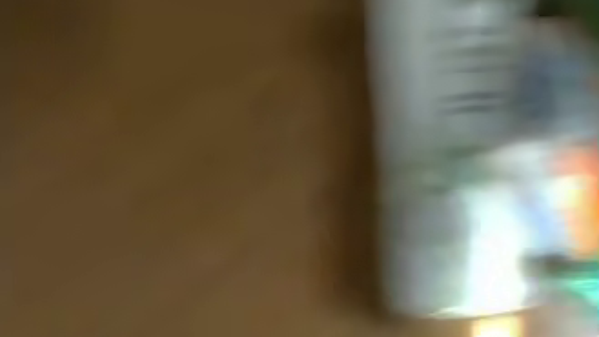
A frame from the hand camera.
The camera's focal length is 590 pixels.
[request] What's the distance from my viewpoint to the white tube at pixel (465, 77)? No need to be exact.
[reply] 18 cm.
[request] Find the distance between the spot at (235, 197) and the camera. No need to be exact.
[reply] 23 cm.
[request] What depth would a depth sensor at the camera report for the spot at (348, 230)? No need to be exact.
[reply] 24 cm.
[request] What distance separates the spot at (532, 277) from the camera? No need to be exact.
[reply] 21 cm.
